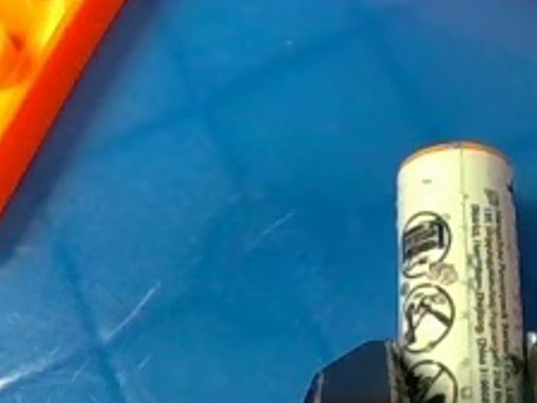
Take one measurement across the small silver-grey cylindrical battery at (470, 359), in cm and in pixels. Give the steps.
Actual size ≈ 1.2 cm
Edges: (404, 363), (524, 357)
Size in pixels = sqrt((524 - 404)^2 + (363 - 357)^2) = 120 px
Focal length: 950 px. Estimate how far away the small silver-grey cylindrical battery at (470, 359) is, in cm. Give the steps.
Depth = focal length * actual size / size in pixels = 950 * 1.2 / 120 = 9.5 cm
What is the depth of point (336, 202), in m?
0.12
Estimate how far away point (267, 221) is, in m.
0.12
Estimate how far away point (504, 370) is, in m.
0.10
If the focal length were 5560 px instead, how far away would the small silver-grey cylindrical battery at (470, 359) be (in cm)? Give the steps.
Depth = focal length * actual size / size in pixels = 5560 * 1.2 / 120 = 55.6 cm
